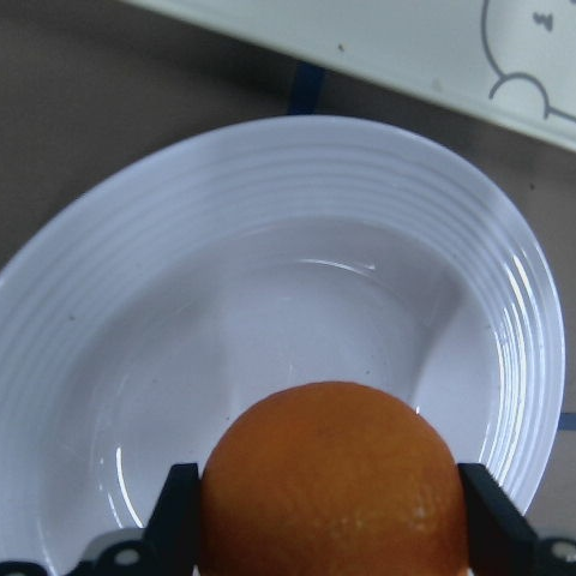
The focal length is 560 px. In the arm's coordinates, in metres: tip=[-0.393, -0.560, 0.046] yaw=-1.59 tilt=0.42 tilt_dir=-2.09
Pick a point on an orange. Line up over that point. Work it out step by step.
Orange: at (329, 480)
Spot straight below the gripper: (267, 412)
Error right in the picture ~ -0.009 m, after correcting for the viewing angle (in raw pixels, the point is right of the landing spot)
Error up in the picture ~ 0.020 m, after correcting for the viewing angle (in raw pixels, the point is below the landing spot)
Picture right, in the arm's axes = (cos(yaw), sin(yaw)) = (cos(-1.59), sin(-1.59)) = (-0.019, -1.000)
Picture up, in the arm's axes = (-sin(yaw), cos(yaw)) = (1.000, -0.019)
Move = error right * picture right + error up * picture up = -0.009 * (-0.019, -1.000) + 0.020 * (1.000, -0.019) = (0.020, 0.009) m
Goal = tip + move = (-0.393, -0.560) + (0.020, 0.009) = (-0.373, -0.551) m
Length of the move = sqrt(0.020**2 + 0.009**2) = 0.022 m
Lined up before moving (within 0.02 m)? 0.022 >= 0.02, so no
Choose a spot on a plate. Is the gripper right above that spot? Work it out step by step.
Plate: at (270, 255)
Spot straight below the gripper: (267, 412)
Error right in the picture ~ 0.000 m
Error up in the picture ~ 0.061 m
Picture right, in the arm's axes = (cos(yaw), sin(yaw)) = (cos(-1.59), sin(-1.59)) = (-0.019, -1.000)
Picture up, in the arm's axes = (-sin(yaw), cos(yaw)) = (1.000, -0.019)
Move = error right * picture right + error up * picture up = 0.000 * (-0.019, -1.000) + 0.061 * (1.000, -0.019) = (0.061, -0.001) m
Goal = tip + move = (-0.393, -0.560) + (0.061, -0.001) = (-0.332, -0.561) m
Length of the move = sqrt(0.061**2 + (-0.001)**2) = 0.061 m
Lined up (within 0.02 m)? 0.061 >= 0.02, so no
